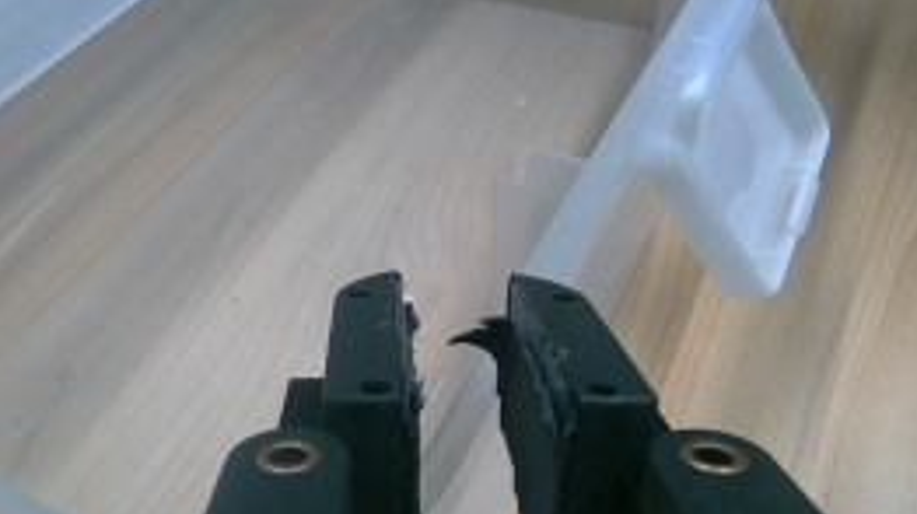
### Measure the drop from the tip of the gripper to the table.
9.7 centimeters

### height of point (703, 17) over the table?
9.8 centimeters

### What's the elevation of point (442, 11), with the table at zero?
0.0 centimeters

